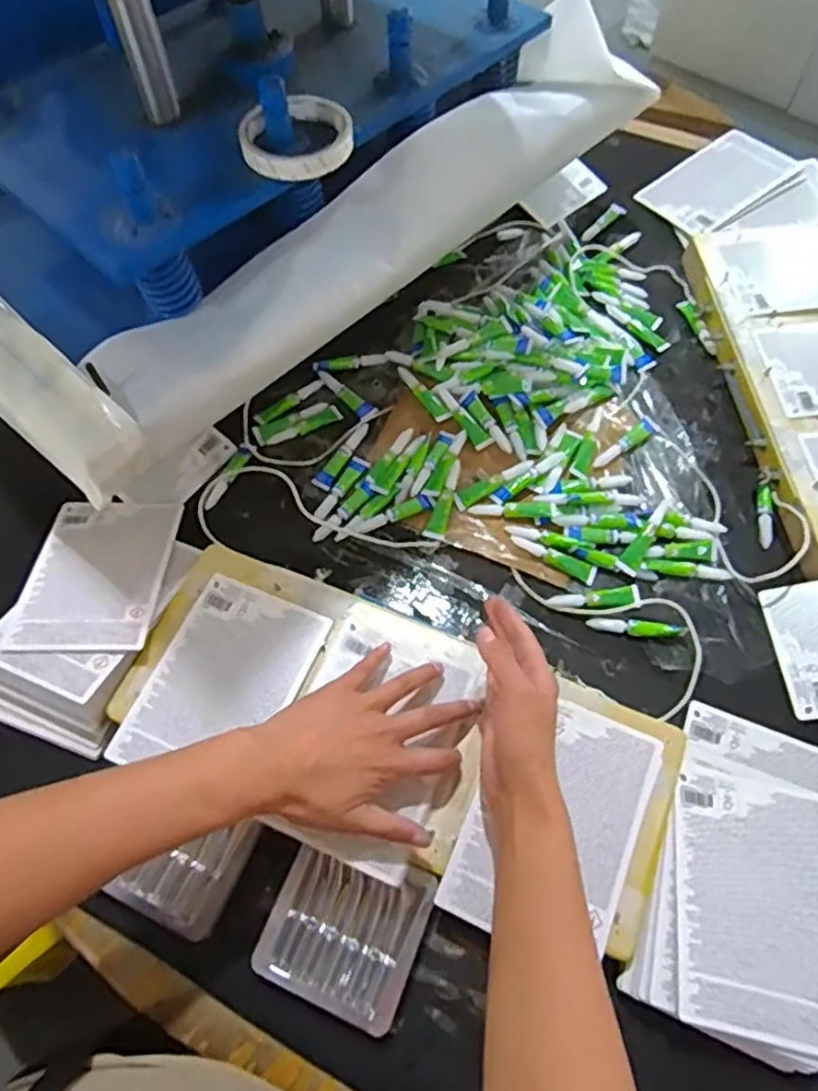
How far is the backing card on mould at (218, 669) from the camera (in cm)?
55.4
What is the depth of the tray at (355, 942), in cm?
48.7
